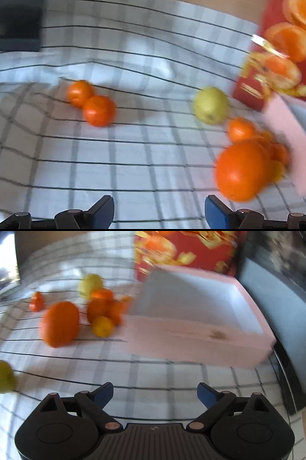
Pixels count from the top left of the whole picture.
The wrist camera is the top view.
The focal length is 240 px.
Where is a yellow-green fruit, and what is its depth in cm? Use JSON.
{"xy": [211, 105], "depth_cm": 35.4}
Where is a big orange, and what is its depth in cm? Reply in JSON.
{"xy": [241, 171], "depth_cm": 24.9}
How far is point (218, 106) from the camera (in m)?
0.354
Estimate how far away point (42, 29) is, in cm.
25.6
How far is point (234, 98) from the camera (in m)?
0.485
